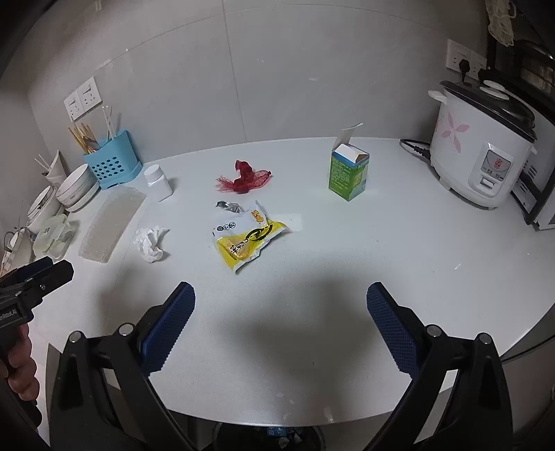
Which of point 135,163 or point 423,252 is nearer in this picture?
point 423,252

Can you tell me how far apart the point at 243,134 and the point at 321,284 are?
15.95 inches

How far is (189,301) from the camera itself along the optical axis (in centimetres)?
10.0

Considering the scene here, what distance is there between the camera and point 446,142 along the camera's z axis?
301 millimetres

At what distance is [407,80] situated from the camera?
0.356m

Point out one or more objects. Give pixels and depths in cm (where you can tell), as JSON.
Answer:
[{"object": "red net", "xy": [245, 180]}, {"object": "wrapper", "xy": [246, 237], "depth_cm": 29.9}, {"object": "carton", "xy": [348, 177], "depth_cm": 31.0}, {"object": "tissue", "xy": [151, 241], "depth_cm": 29.3}]

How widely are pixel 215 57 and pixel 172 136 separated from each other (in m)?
0.238

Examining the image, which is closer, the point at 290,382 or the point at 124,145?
the point at 290,382

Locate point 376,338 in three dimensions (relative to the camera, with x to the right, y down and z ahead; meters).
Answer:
(0.106, 0.127, 0.201)

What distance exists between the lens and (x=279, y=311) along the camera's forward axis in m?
0.237

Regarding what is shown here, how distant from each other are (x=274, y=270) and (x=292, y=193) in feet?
0.492

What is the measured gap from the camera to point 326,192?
365mm

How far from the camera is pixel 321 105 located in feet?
1.416

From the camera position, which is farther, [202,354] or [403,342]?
[202,354]

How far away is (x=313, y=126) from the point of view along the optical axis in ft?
1.562

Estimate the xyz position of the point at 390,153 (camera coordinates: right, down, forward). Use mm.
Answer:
(253, -172, 440)

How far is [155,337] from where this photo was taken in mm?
65
